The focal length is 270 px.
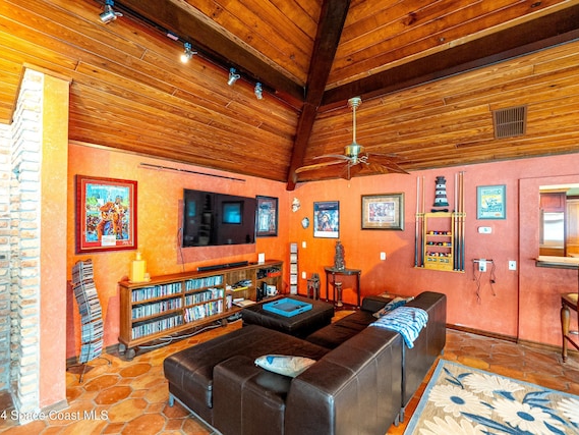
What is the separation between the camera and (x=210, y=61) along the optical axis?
278cm

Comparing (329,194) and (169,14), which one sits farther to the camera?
(329,194)

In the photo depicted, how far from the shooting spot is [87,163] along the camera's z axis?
3249 millimetres

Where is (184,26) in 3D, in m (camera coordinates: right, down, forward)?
(-0.90, -1.64, 2.37)

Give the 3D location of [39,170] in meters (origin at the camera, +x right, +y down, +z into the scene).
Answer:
(-2.03, -0.38, 2.25)

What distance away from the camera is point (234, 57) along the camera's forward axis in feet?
9.17

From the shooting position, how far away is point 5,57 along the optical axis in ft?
7.23

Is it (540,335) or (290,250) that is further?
(290,250)

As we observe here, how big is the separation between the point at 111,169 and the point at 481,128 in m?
4.77

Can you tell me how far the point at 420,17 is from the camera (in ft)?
8.67

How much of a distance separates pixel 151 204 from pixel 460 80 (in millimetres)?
4180

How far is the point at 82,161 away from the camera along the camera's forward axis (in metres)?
3.22

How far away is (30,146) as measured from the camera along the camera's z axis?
7.34 feet

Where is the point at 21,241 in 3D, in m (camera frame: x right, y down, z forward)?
(-2.13, 0.19, 2.21)

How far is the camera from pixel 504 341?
12.2 ft

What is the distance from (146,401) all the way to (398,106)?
431 centimetres

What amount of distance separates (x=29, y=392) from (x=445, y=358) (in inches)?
164

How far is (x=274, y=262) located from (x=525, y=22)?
4.59 m

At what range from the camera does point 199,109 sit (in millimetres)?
3418

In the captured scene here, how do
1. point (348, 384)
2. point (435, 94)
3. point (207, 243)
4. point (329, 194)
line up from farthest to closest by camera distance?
1. point (329, 194)
2. point (207, 243)
3. point (435, 94)
4. point (348, 384)

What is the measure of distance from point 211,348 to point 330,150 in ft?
11.7

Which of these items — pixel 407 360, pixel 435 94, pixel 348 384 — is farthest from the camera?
pixel 435 94

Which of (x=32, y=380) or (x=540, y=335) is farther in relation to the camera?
(x=540, y=335)
